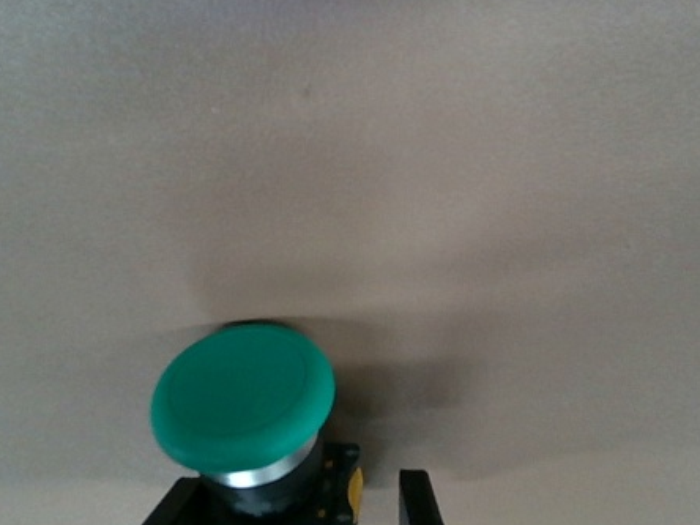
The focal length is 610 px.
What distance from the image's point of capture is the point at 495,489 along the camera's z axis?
0.554 feet

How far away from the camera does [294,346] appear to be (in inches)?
5.13

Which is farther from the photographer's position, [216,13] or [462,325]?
[462,325]

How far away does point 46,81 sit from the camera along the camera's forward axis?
0.357 ft

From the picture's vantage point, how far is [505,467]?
164mm

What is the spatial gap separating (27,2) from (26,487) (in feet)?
0.44

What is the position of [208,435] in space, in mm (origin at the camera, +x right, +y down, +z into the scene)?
(-27, 33, 115)

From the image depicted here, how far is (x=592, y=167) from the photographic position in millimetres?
117

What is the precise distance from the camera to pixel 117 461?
16.4cm

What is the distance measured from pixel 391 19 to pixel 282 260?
53 mm

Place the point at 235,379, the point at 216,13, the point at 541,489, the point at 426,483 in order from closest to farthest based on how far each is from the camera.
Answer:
the point at 216,13 → the point at 235,379 → the point at 426,483 → the point at 541,489

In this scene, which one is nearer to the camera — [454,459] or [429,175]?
[429,175]

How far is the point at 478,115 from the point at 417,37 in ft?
0.06

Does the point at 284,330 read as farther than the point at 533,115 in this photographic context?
Yes

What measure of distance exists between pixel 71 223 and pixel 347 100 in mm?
62

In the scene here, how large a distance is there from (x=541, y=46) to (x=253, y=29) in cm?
4.9

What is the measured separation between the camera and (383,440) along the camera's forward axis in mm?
159

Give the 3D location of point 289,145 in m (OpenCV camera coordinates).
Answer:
(-0.012, -0.022, 0.116)

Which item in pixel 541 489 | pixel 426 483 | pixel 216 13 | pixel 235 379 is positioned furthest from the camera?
pixel 541 489

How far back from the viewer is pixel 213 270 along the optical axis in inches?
5.15

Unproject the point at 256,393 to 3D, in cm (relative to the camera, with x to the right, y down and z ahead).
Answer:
(-1.9, 2.6, 12.2)

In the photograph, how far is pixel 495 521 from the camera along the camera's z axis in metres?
0.18

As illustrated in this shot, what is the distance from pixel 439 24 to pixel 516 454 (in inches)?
4.40
